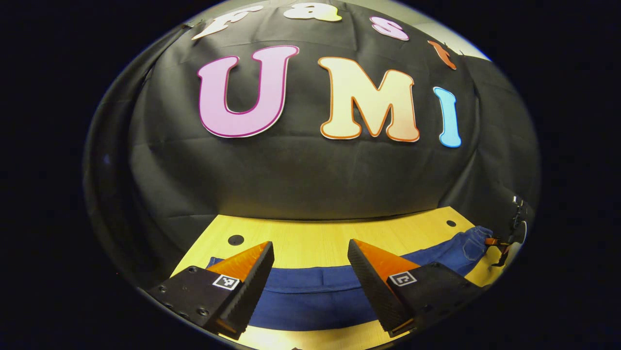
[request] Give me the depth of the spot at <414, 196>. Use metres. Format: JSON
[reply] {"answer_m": 0.518}
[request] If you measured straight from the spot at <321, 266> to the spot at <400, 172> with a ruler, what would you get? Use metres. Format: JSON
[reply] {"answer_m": 0.415}
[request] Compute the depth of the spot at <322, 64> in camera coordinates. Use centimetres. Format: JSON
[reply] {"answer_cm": 32.4}
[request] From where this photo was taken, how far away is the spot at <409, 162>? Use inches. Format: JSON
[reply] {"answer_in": 17.8}
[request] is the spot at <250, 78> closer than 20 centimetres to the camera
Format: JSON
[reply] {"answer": false}
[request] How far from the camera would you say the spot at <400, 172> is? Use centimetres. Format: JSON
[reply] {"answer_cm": 46.4}
